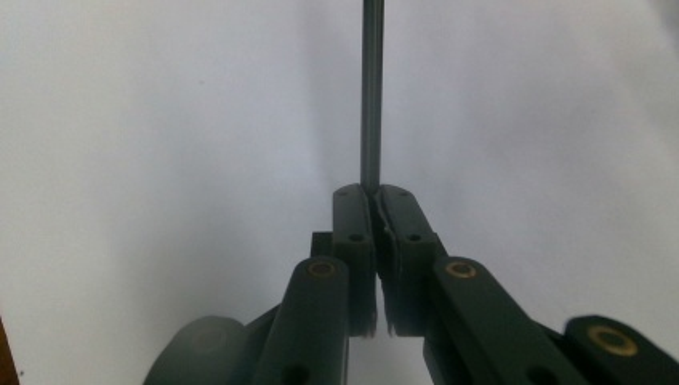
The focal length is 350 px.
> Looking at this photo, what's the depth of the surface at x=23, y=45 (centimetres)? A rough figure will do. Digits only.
15
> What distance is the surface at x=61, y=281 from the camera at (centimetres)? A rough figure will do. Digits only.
14
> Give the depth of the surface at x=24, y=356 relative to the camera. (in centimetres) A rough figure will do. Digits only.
14
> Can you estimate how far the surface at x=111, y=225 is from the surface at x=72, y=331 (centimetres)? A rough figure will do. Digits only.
4
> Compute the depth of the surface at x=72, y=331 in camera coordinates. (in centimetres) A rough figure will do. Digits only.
14
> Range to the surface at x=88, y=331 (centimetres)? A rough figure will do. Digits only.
14
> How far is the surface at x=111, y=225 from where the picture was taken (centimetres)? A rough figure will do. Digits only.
14
